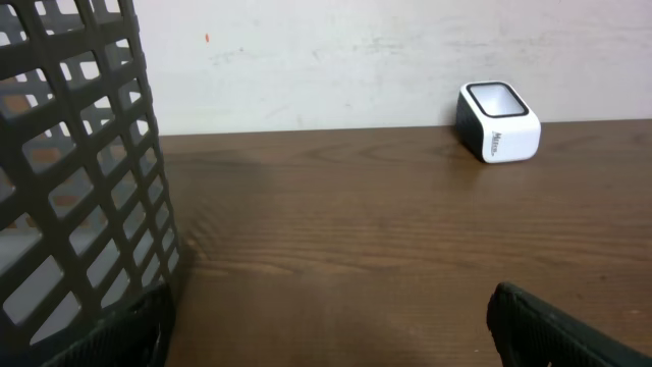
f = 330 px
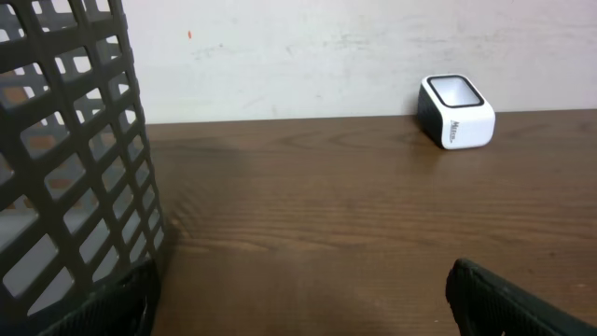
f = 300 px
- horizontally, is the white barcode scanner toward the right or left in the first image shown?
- Right
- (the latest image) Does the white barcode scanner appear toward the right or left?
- Right
